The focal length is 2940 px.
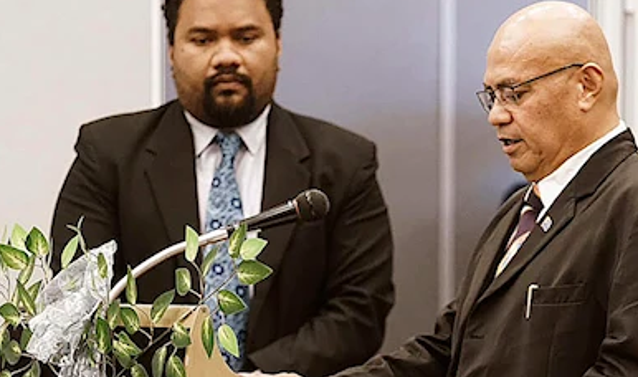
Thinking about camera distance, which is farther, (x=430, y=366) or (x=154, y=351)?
(x=430, y=366)

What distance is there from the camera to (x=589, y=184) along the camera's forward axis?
5.27 m

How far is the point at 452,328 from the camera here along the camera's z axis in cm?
588

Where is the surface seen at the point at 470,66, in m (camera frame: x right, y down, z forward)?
(0.46, -0.37, 9.01)

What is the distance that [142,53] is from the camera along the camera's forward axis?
8495mm

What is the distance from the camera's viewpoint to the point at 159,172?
7.16 metres

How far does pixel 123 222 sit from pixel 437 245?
6.76 ft

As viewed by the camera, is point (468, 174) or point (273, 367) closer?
point (273, 367)

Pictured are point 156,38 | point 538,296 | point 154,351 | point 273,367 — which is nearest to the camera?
point 154,351

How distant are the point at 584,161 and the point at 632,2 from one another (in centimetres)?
378

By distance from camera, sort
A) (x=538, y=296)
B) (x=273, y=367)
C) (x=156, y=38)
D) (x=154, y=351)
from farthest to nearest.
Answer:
(x=156, y=38), (x=273, y=367), (x=538, y=296), (x=154, y=351)

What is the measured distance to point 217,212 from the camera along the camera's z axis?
279 inches

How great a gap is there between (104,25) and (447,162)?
120cm

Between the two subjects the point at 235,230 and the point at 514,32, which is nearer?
the point at 235,230

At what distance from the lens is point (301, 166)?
23.7 feet

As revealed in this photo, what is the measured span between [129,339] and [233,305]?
15 centimetres

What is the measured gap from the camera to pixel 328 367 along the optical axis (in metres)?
6.78

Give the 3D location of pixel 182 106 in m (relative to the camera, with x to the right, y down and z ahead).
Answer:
(-0.34, -0.21, 7.39)

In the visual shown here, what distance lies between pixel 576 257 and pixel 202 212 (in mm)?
2161

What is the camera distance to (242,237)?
12.9 feet

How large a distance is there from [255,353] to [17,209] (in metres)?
1.71

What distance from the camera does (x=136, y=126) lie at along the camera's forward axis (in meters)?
7.38

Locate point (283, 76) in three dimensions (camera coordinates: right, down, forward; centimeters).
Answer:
(-11, -33, 878)
